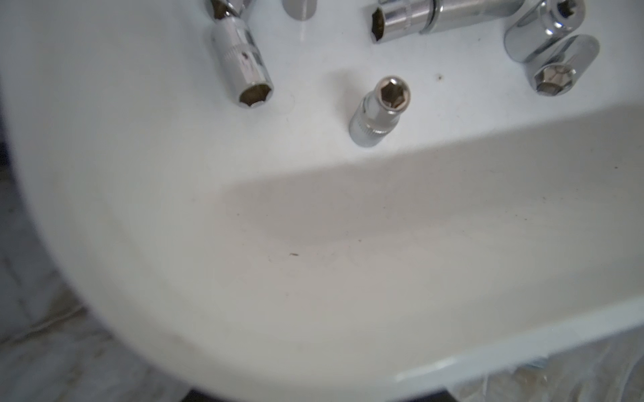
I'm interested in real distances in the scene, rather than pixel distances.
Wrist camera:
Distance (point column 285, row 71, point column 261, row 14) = 2.4 centimetres.
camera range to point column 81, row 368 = 8.7 centimetres.
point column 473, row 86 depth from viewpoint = 10.8 centimetres.
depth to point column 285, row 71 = 9.6 centimetres.
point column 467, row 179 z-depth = 10.5 centimetres.
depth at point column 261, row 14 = 9.5 centimetres.
